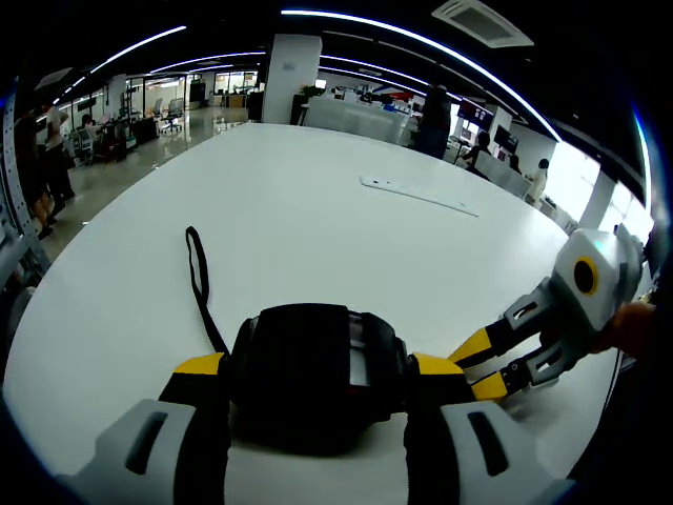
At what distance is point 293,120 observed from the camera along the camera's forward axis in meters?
4.02

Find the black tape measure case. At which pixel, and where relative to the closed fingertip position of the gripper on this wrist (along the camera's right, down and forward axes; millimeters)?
(315, 375), offset (-8, -18, -46)

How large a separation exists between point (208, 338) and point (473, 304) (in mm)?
266

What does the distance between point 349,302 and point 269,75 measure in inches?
216.71

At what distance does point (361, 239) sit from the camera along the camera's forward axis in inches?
10.48

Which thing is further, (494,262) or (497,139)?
(497,139)

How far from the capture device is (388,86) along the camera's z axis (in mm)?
4702

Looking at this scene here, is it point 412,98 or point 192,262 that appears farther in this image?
point 412,98

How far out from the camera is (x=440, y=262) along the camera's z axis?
0.859ft

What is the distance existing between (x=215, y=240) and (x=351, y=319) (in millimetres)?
194

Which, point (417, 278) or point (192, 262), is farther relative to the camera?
point (417, 278)

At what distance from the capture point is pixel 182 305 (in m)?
0.15

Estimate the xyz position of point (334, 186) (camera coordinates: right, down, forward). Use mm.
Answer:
(11, -121, 372)

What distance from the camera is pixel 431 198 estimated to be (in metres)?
0.43

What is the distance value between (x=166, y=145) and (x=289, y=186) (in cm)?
420.8

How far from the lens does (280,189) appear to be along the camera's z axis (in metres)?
0.33

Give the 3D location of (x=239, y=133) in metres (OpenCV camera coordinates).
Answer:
(-0.303, -0.420, 0.629)

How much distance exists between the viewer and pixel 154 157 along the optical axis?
2.39m
